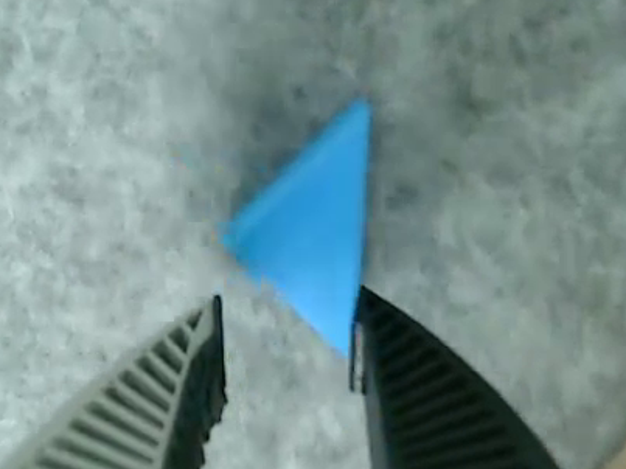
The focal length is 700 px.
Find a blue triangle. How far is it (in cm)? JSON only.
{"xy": [299, 233], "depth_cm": 12.7}
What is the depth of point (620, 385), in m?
0.145
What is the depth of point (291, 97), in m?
0.121
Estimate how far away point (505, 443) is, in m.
0.088
